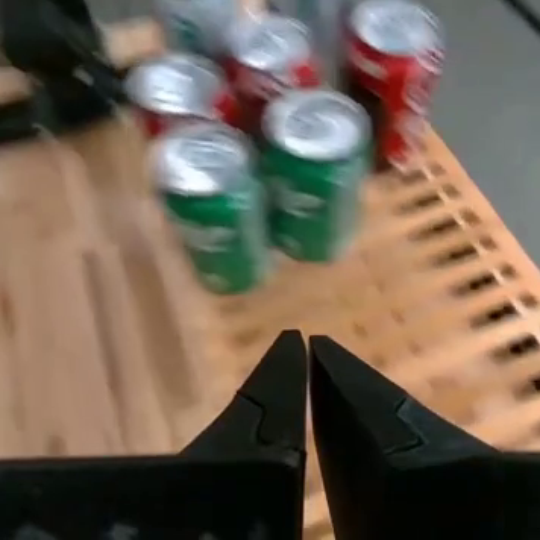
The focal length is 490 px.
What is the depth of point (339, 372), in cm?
8.3
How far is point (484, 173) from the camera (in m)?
1.615
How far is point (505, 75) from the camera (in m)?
1.831
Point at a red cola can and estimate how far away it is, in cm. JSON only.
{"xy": [393, 34], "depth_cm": 31.9}
